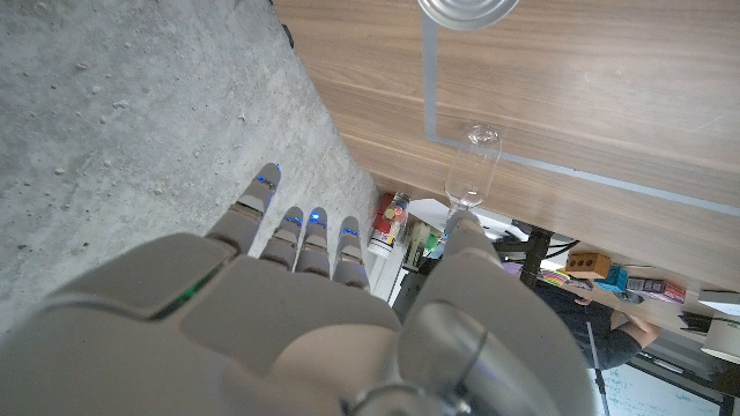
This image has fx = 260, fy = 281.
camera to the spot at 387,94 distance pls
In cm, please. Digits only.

41.1

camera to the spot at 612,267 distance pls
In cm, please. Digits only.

73.7

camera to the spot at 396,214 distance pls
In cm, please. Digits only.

93.1

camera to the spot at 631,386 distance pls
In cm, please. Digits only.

159.0

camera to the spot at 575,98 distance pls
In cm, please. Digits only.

28.6

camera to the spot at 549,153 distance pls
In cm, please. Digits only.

37.6

